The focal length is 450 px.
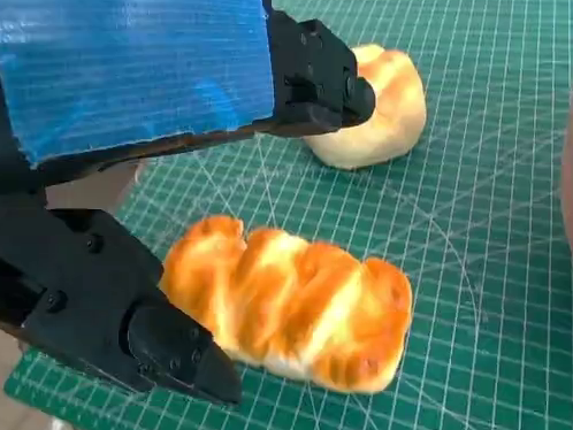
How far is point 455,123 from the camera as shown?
28.5cm

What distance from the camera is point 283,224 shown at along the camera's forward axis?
0.256m

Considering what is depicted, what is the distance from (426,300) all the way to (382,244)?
37 mm

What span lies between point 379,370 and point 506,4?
321 millimetres

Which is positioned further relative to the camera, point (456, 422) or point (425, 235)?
point (425, 235)

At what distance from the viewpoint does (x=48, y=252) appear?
0.246 ft

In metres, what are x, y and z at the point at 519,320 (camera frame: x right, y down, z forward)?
(0.106, 0.048, 0.209)

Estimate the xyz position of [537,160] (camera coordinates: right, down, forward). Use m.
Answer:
(0.144, -0.031, 0.260)

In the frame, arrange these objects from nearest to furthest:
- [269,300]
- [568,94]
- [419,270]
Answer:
[269,300]
[419,270]
[568,94]

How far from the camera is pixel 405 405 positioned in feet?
0.638

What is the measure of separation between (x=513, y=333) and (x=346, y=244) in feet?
0.289

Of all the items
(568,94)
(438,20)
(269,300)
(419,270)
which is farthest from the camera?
(438,20)

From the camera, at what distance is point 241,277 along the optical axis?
0.629 feet

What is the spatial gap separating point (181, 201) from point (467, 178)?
16.9 cm

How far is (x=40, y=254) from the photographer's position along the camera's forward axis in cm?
7.4

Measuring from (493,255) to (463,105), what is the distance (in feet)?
0.369

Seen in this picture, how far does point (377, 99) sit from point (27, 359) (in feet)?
0.757

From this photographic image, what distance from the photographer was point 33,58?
54 millimetres

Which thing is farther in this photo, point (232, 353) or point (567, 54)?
point (567, 54)

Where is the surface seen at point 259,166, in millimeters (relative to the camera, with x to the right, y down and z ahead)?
(-17, -31, 285)

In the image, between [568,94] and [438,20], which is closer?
[568,94]

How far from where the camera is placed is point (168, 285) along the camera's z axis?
7.80 inches

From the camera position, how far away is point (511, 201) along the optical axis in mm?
246
